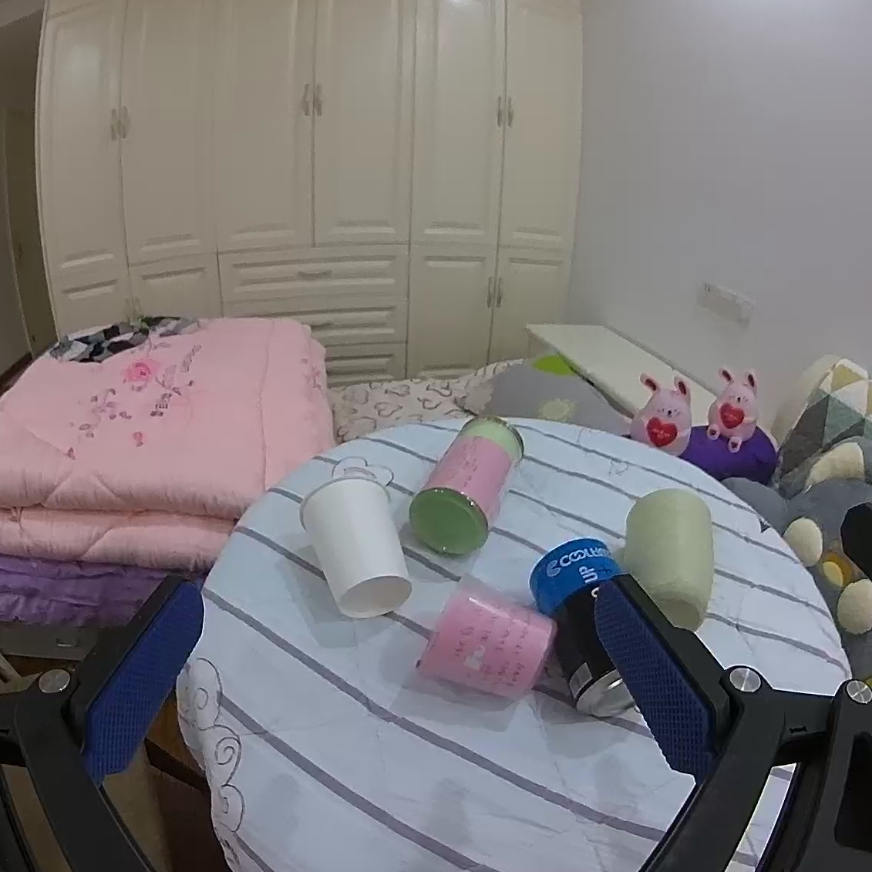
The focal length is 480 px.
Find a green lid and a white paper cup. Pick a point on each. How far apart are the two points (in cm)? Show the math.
Green lid: pixel (446, 520), depth ≈ 36.4 cm
White paper cup: pixel (348, 520), depth ≈ 32.5 cm
Gap in the image plane ≈ 7.2 cm
Depth gap = 36.4 - 32.5 = 3.9 cm
Total distance = √(gap in the image plane² + depth gap²) = √(7.2² + 3.9²) = 8.2 cm
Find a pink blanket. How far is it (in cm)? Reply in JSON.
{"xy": [134, 458], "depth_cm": 75.9}
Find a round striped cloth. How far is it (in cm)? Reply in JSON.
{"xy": [382, 799], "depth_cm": 20.3}
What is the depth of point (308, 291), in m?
1.86
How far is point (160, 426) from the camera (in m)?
0.86
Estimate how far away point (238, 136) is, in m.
1.48
